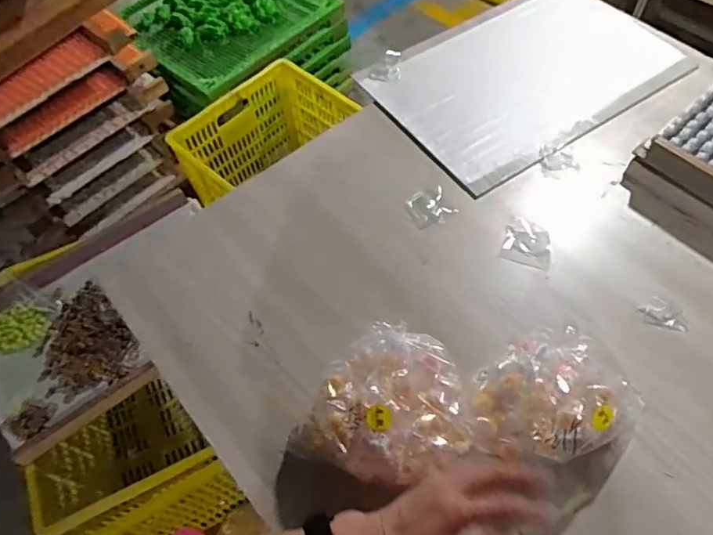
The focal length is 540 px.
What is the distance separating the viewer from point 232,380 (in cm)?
77.9

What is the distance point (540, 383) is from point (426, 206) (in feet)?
1.183

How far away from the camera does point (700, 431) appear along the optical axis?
0.672 m

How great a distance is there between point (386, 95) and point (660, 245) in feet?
1.850

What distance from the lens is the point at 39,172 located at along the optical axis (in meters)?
1.346

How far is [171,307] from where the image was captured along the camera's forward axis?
814 millimetres

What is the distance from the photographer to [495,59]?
1066mm

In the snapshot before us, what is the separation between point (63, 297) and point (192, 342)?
0.530 meters

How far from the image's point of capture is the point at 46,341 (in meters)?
1.111

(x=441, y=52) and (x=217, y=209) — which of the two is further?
(x=441, y=52)

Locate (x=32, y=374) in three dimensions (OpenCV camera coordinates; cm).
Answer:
(-63.9, 21.2, 108.7)

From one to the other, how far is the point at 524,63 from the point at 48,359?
110.9 centimetres

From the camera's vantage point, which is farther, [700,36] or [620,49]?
[700,36]

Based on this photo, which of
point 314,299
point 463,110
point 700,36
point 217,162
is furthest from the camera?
point 700,36

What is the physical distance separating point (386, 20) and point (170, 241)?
1604 mm

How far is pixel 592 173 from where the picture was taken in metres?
0.921

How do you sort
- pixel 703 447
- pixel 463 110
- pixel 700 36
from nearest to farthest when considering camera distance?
pixel 703 447
pixel 463 110
pixel 700 36

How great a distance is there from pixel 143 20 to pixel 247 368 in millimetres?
1376

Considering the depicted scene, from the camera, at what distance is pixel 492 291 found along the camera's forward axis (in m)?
0.820

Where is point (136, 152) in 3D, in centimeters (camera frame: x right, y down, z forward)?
(-61.4, -32.2, 153.8)

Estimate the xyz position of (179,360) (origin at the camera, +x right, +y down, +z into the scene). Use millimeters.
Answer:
(-253, 135, 782)

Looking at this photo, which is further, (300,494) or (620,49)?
(620,49)

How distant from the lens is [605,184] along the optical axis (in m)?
0.909
